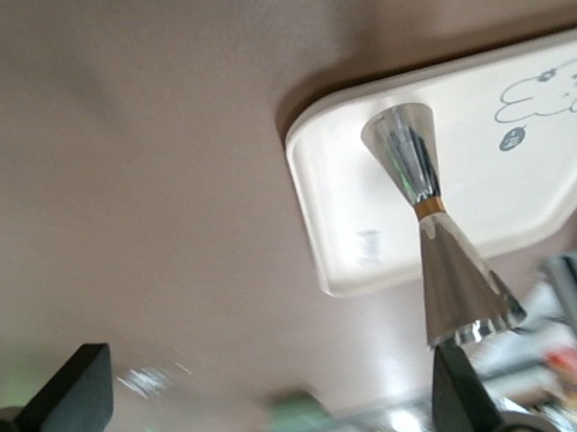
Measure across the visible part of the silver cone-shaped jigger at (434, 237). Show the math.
Physical size ≈ 11.8 cm
Edge pixels: (378, 115), (481, 338)
Size in pixels = √((481 − 378)² + (338 − 115)²) = 246 px
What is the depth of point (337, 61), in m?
0.24
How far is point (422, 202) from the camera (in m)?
0.28
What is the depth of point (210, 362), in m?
0.69
